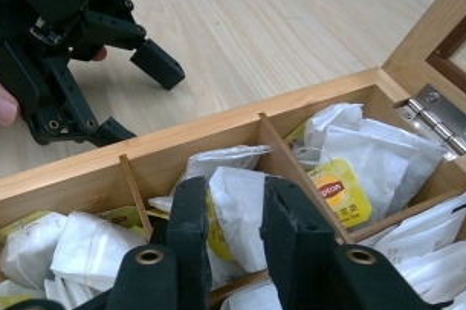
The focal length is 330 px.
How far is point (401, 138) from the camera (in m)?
0.155
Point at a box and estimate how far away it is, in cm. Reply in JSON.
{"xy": [112, 177], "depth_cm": 15.3}
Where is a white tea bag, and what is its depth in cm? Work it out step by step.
Position in the image: (29, 246)
Endpoints: (20, 284), (39, 218)
Size in the image = √((39 - 20)² + (284 - 218)²) = 69 px
Physical size ≈ 3.0 cm
Distance = focal length × physical size / size in the image = 330 × 3.0 / 69 = 14.3 cm
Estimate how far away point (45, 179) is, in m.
0.141
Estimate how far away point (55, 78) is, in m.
0.191
